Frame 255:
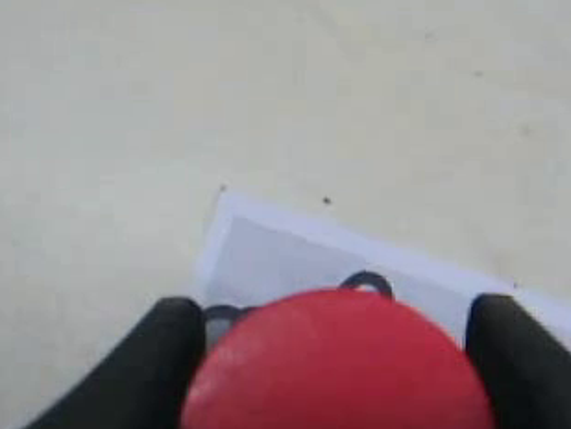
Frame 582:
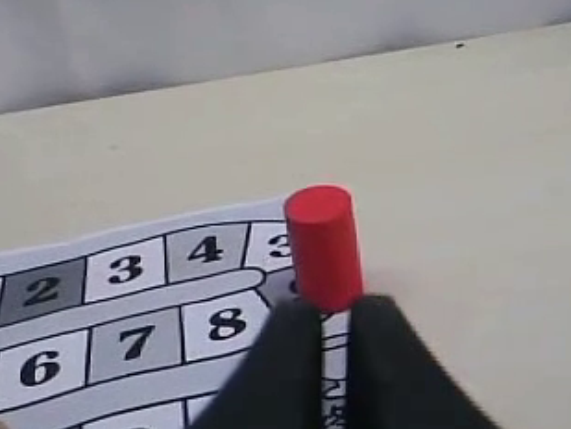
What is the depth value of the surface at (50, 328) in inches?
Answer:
18.8 inches
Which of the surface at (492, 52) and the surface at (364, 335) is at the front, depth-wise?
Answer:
The surface at (364, 335)
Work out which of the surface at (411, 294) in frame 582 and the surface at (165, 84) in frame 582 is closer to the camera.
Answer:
The surface at (411, 294) in frame 582
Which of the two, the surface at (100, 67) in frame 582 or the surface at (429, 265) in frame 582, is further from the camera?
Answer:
The surface at (100, 67) in frame 582
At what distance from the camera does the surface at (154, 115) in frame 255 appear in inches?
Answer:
6.6 inches
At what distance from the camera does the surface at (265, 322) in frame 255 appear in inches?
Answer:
4.0 inches
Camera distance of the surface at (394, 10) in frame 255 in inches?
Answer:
6.8 inches
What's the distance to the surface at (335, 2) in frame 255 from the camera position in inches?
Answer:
6.8 inches
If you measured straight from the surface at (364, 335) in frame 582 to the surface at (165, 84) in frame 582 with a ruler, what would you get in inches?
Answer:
25.5 inches
